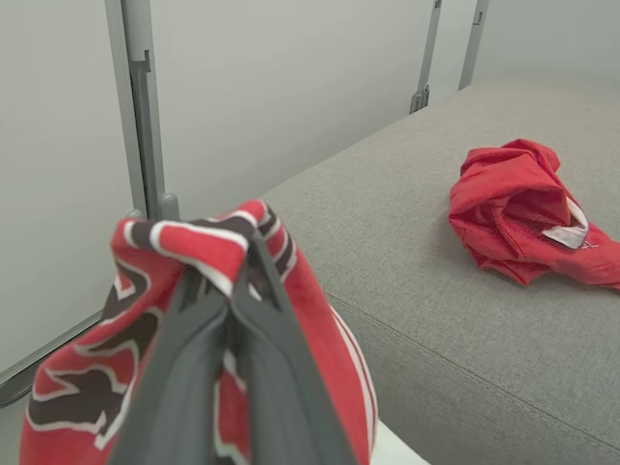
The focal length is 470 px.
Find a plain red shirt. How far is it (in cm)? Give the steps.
Pixel: (529, 210)
Edge pixels: (467, 157), (591, 286)
Apparent size = sqrt((591 - 467)^2 + (286 - 157)^2) = 179 px
Actual size: about 17.5 cm
Distance from the camera = focal length * actual size / apparent size = 470 * 17.5 / 179 = 45.9 cm
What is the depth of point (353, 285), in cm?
48.1
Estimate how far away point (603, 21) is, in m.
1.110
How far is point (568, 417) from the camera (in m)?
0.352
